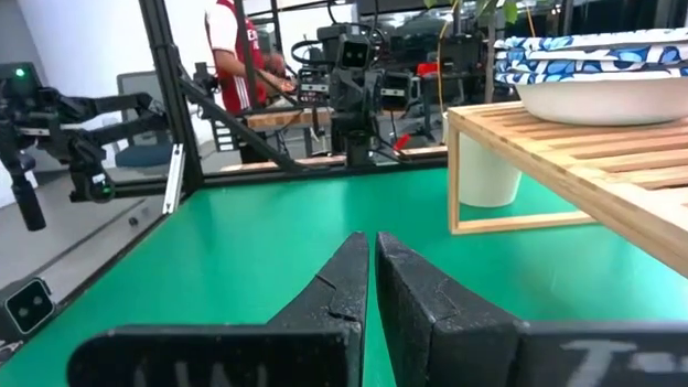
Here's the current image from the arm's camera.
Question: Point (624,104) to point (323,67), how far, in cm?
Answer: Best guess: 41.3 cm.

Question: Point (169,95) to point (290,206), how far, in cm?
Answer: Best guess: 35.1 cm.

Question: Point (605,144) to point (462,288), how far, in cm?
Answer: Best guess: 22.7 cm.

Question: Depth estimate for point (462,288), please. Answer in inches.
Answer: Roughly 2.7 in.

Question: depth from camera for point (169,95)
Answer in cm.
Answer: The camera is 71.8 cm from point (169,95).

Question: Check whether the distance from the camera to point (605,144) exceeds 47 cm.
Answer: no

